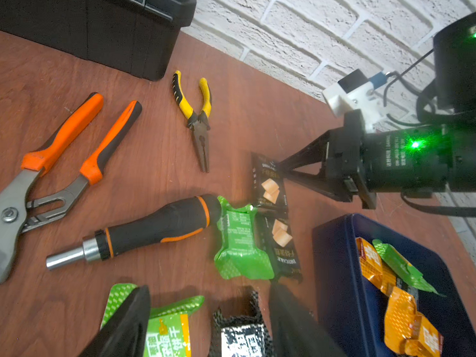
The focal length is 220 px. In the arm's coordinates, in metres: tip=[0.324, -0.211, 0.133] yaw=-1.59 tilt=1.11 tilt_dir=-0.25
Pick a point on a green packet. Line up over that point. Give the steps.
Green packet: pixel (168, 331)
Going straight down, the gripper lands at: (153, 308)
Gap right in the picture ≈ 0.010 m
Gap up in the picture ≈ -0.016 m
Picture right, in the arm's axes = (cos(yaw), sin(yaw)) = (cos(-1.59), sin(-1.59)) = (-0.019, -1.000)
Picture up, in the arm's axes = (-sin(yaw), cos(yaw)) = (1.000, -0.019)
Move = gap right × picture right + gap up × picture up = 0.010 × (-0.019, -1.000) + (-0.016) × (1.000, -0.019) = (-0.016, -0.010) m
New position = tip + move = (0.324, -0.211) + (-0.016, -0.010) = (0.308, -0.221) m
Length of the move = √((-0.016)² + (-0.010)²) = 0.019 m
Lined up already (within 0.02 m)? 0.019 < 0.02, so yes
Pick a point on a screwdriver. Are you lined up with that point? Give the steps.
Screwdriver: pixel (154, 229)
Going straight down, the gripper lands at: (153, 308)
Gap right in the picture ≈ -0.013 m
Gap up in the picture ≈ 0.055 m
Picture right, in the arm's axes = (cos(yaw), sin(yaw)) = (cos(-1.59), sin(-1.59)) = (-0.019, -1.000)
Picture up, in the arm's axes = (-sin(yaw), cos(yaw)) = (1.000, -0.019)
Move = gap right × picture right + gap up × picture up = -0.013 × (-0.019, -1.000) + 0.055 × (1.000, -0.019) = (0.055, 0.012) m
New position = tip + move = (0.324, -0.211) + (0.055, 0.012) = (0.379, -0.199) m
Length of the move = √(0.055² + 0.012²) = 0.056 m
Lined up (within 0.02 m)? 0.056 ≥ 0.02, so no
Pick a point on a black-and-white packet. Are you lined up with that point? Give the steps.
Black-and-white packet: pixel (242, 334)
Going straight down, the gripper lands at: (153, 308)
Gap right in the picture ≈ 0.073 m
Gap up in the picture ≈ -0.019 m
Picture right, in the arm's axes = (cos(yaw), sin(yaw)) = (cos(-1.59), sin(-1.59)) = (-0.019, -1.000)
Picture up, in the arm's axes = (-sin(yaw), cos(yaw)) = (1.000, -0.019)
Move = gap right × picture right + gap up × picture up = 0.073 × (-0.019, -1.000) + (-0.019) × (1.000, -0.019) = (-0.020, -0.073) m
New position = tip + move = (0.324, -0.211) + (-0.020, -0.073) = (0.304, -0.284) m
Length of the move = √((-0.020)² + (-0.073)²) = 0.076 m
Lined up (within 0.02 m)? 0.076 ≥ 0.02, so no
